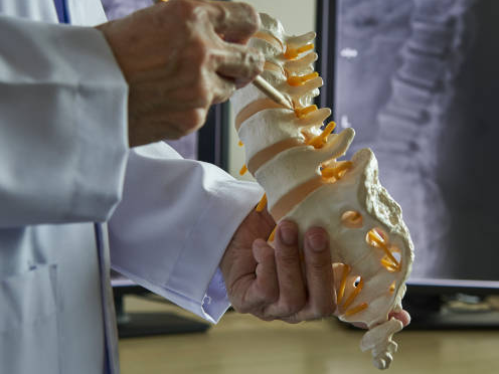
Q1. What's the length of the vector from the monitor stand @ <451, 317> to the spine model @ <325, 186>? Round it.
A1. 0.6 meters

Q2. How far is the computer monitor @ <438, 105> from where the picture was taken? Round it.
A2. 1.4 meters

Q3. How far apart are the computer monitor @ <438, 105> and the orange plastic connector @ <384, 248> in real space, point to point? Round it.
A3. 0.5 meters

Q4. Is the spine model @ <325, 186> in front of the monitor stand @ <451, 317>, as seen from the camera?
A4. yep

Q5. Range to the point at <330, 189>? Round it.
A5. 0.9 meters

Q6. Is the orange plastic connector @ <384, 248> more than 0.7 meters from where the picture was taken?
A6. yep

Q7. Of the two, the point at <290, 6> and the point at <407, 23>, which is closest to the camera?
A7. the point at <407, 23>

